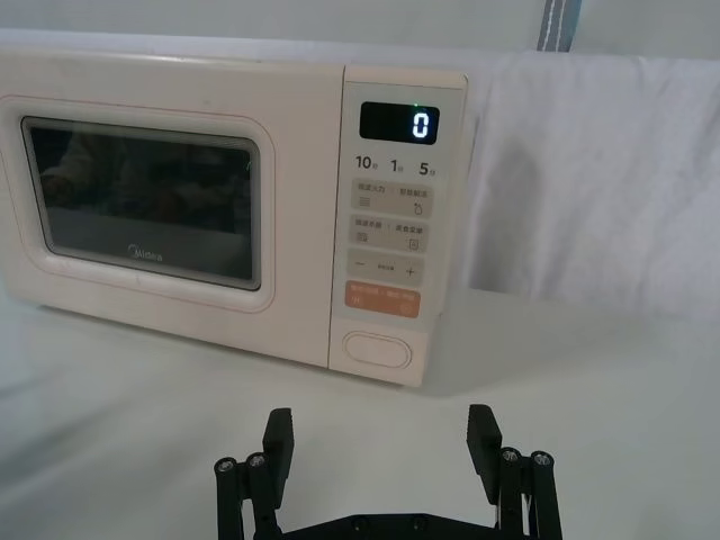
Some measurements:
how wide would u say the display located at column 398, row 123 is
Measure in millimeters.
About 23 mm, judging by the image.
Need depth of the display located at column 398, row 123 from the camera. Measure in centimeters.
29.3 cm from the camera.
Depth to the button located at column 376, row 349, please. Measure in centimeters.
Roughly 36.0 cm.
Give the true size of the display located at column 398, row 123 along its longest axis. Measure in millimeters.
It comes to about 52 mm.
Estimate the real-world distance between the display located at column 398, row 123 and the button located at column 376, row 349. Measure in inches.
I get 6.9 in.
